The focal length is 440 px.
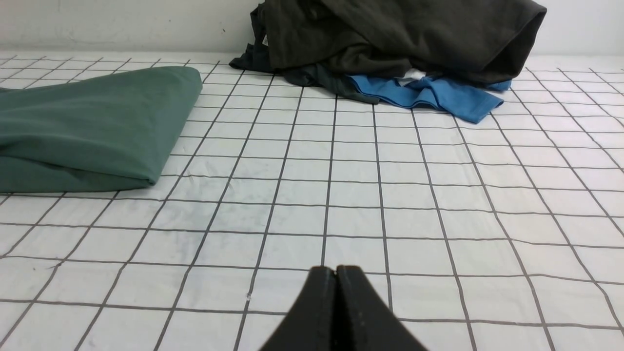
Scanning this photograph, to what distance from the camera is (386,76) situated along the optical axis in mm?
589

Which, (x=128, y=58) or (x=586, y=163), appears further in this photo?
(x=128, y=58)

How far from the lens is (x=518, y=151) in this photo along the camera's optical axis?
1.577 ft

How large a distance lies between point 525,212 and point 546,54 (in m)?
0.47

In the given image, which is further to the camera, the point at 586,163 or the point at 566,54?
the point at 566,54

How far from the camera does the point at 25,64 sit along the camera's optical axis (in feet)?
2.28

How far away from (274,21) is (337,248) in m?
0.39

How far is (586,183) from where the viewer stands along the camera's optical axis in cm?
43.4

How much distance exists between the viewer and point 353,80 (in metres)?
0.59

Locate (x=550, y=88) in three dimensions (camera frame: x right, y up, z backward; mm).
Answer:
(322, 134, -625)

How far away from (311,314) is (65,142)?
0.39 meters

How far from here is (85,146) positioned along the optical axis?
0.41 metres

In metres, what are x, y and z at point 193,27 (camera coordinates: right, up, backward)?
(-0.212, 0.258, -0.735)

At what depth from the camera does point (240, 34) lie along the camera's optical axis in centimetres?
73.5

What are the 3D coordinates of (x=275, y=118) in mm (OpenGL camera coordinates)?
(-57, 80, -543)

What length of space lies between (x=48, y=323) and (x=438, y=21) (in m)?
0.53

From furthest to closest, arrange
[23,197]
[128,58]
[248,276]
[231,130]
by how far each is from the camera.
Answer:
1. [128,58]
2. [231,130]
3. [23,197]
4. [248,276]

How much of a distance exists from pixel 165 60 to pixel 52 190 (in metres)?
0.36

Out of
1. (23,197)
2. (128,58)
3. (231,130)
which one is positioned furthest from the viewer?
(128,58)

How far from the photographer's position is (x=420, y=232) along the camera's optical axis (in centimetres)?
37.0

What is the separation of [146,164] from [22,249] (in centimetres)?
11.8

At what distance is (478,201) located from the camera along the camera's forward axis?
16.00 inches

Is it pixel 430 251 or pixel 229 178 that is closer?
pixel 430 251
